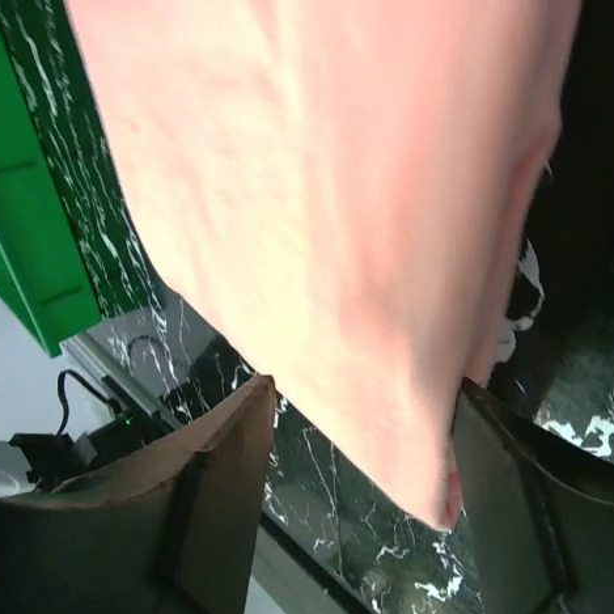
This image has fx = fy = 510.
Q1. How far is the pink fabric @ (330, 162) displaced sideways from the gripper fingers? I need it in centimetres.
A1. 0.9 cm to the left, roughly.

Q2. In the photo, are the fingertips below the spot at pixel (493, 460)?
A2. No.

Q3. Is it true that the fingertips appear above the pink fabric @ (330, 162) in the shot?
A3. No.

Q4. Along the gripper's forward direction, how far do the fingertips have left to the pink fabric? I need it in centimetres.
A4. Roughly 5.4 cm ahead of the tips.

